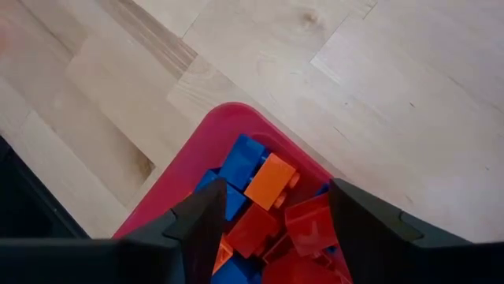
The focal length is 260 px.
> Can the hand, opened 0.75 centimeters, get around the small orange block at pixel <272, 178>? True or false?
False
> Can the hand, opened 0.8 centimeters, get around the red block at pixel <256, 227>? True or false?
False
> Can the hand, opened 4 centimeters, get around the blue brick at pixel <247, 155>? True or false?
True
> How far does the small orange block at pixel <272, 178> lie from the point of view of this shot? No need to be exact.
15 centimeters
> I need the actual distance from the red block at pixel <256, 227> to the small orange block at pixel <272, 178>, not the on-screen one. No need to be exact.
3 centimeters
